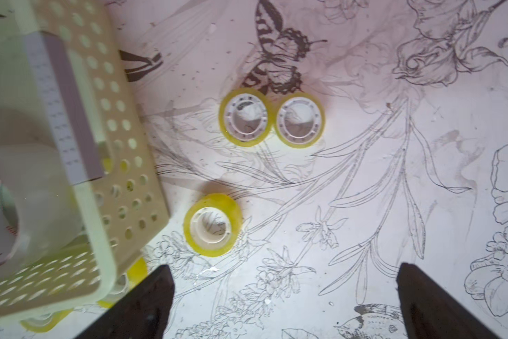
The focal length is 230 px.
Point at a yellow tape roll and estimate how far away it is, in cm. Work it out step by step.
Location: (210, 237)
Edge pixels: (187, 212), (237, 235)
Apparent size = √((237 − 187)² + (235 − 212)²) = 55 px
Actual size ≈ 4.7 cm
Distance from the camera = focal length × actual size ÷ apparent size = 230 × 4.7 ÷ 55 = 19.7 cm
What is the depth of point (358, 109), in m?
0.203
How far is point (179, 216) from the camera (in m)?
0.221
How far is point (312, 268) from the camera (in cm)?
21.9
